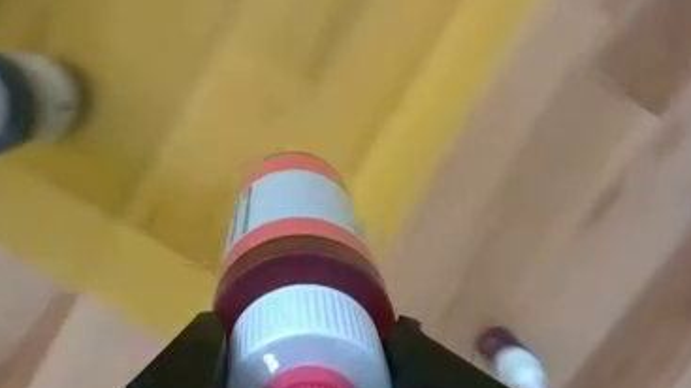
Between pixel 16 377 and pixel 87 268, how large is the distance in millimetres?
94

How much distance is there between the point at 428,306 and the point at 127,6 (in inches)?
7.36

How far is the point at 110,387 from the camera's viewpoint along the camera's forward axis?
27.8 centimetres

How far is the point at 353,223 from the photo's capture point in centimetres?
13.3

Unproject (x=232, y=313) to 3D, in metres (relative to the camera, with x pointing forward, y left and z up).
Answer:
(0.099, 0.019, -0.020)

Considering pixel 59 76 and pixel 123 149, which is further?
pixel 123 149

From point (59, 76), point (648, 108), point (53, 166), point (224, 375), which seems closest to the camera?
point (224, 375)

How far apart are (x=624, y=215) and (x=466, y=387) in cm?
23.8

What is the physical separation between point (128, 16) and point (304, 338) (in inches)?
8.18

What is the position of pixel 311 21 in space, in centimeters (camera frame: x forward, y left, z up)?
(26.2, 1.5, 7.1)

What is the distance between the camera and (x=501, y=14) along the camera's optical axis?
0.265 metres

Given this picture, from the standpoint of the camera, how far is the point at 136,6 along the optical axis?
0.252 m

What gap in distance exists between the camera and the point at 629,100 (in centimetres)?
28.2

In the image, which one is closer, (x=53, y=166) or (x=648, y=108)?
(x=53, y=166)

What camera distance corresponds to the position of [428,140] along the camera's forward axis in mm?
260

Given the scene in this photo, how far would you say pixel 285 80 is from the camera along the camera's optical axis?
0.867ft

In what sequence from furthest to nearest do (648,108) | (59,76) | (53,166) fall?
(648,108), (53,166), (59,76)

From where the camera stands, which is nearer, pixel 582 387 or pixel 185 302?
pixel 185 302

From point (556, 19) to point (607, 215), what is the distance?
8.9 centimetres

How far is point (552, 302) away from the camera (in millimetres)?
294

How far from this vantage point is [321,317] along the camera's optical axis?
0.301 ft

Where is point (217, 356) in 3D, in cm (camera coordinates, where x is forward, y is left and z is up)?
(8.4, 1.8, -2.3)

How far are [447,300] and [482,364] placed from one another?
3.7 centimetres
